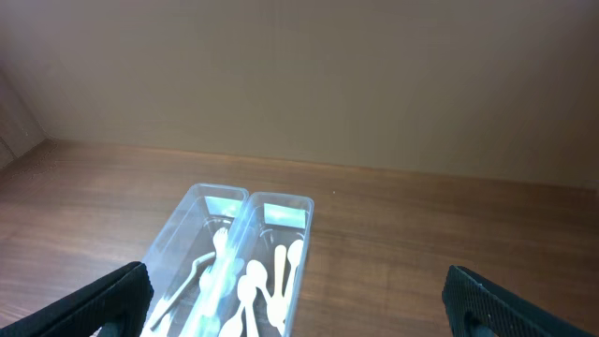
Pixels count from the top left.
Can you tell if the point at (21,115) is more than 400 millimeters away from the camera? Yes.
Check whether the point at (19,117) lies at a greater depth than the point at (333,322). Yes.
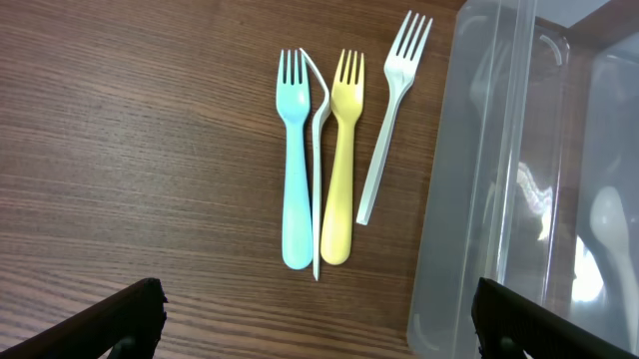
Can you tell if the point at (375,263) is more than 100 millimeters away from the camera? Yes.
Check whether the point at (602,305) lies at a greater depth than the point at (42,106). Yes.
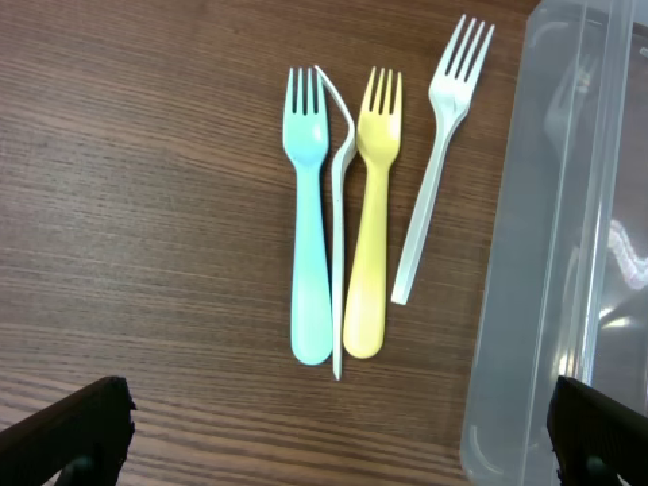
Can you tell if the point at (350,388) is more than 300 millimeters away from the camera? No.
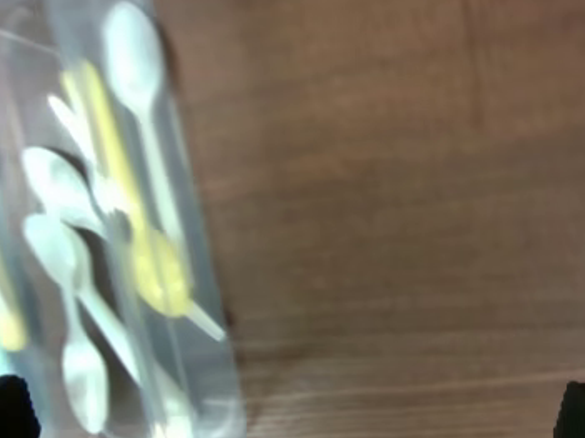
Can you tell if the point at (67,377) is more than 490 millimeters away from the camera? No.
